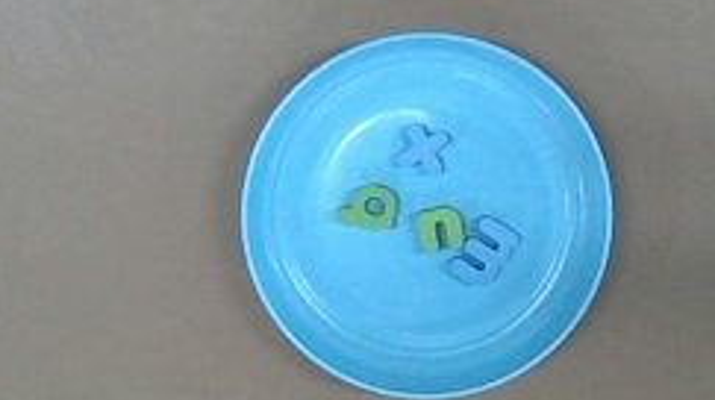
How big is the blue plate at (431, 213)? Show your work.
Physical size ~ 19.9 cm
Edges: (242, 216), (610, 216)
Size in the image = 610 - 242 = 368 px
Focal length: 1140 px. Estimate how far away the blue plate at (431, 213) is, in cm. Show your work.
Depth = focal length * physical size / size in the image = 1140 * 19.9 / 368 = 61.6 cm
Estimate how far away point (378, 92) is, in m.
0.630
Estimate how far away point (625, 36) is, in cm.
63.3
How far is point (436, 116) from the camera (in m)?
0.632
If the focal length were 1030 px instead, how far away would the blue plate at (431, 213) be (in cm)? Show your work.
Depth = focal length * physical size / size in the image = 1030 * 19.9 / 368 = 55.7 cm
